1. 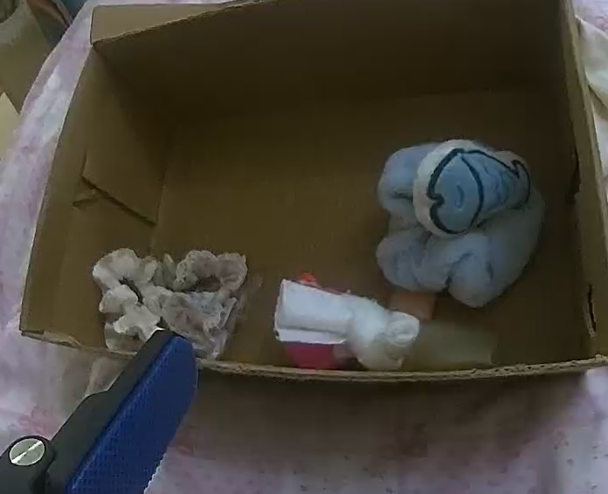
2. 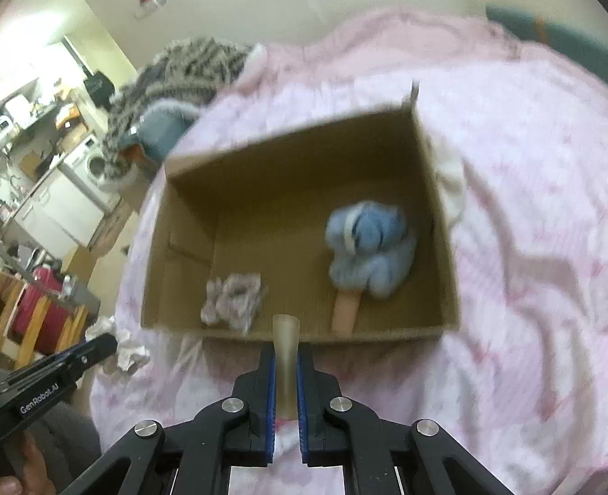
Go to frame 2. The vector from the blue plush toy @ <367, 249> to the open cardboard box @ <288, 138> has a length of 12.9 cm.
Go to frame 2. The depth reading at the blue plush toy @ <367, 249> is 23.1 cm.
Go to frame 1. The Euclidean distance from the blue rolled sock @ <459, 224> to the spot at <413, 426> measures 10.2 cm.
